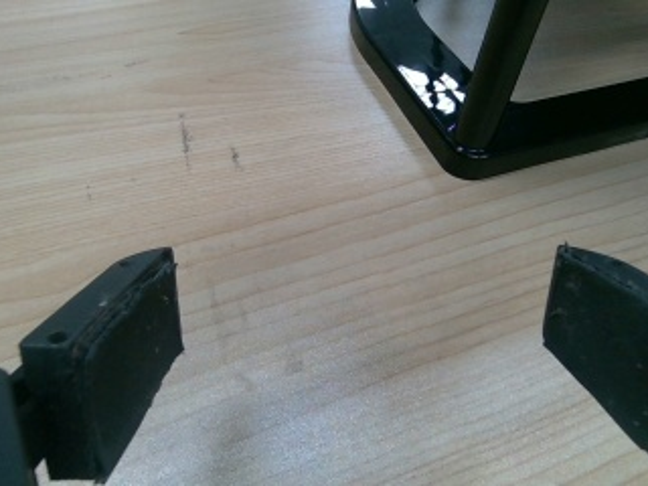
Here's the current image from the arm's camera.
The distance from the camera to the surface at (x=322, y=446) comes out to 126 millimeters.
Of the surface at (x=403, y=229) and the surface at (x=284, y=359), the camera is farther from the surface at (x=403, y=229).
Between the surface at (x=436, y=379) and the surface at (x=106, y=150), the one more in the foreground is the surface at (x=436, y=379).
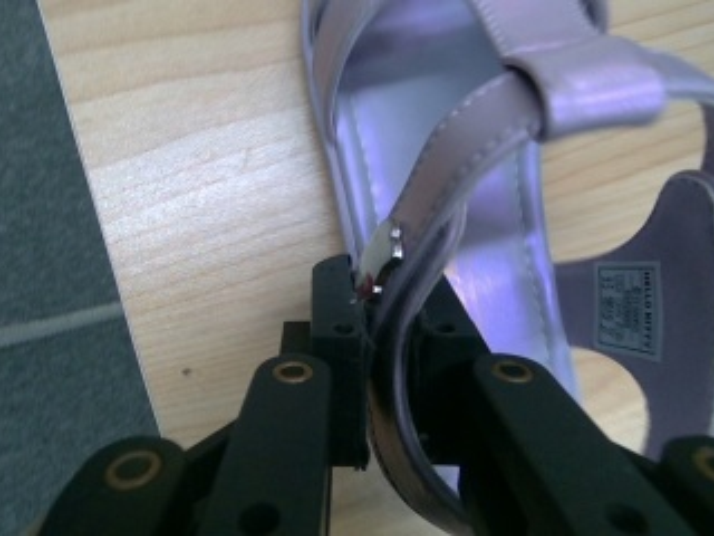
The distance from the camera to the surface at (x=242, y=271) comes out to 140 millimeters.
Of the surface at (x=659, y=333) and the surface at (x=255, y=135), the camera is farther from the surface at (x=255, y=135).
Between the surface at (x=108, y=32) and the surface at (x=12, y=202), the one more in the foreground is the surface at (x=108, y=32).
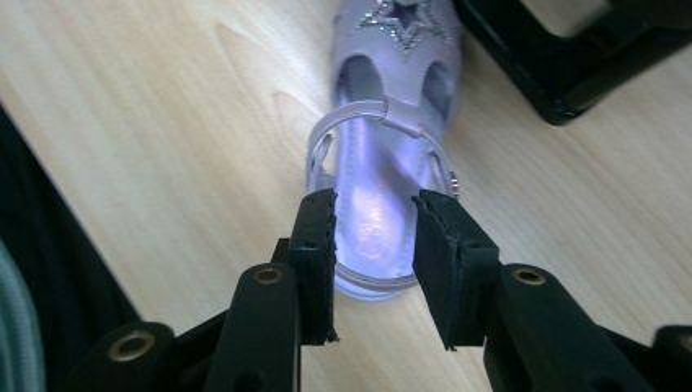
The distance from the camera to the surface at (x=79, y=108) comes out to 206 millimeters.
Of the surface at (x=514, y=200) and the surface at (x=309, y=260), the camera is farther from the surface at (x=514, y=200).
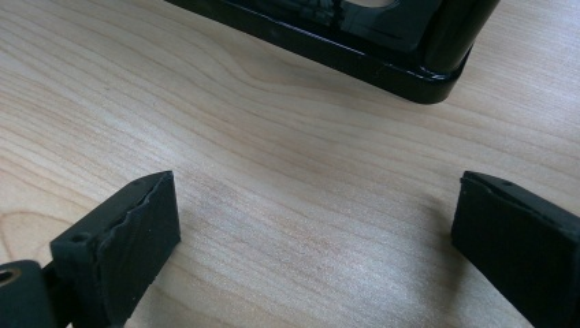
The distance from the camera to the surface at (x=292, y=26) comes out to 129 millimeters.
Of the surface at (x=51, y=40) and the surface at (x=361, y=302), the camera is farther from the surface at (x=51, y=40).
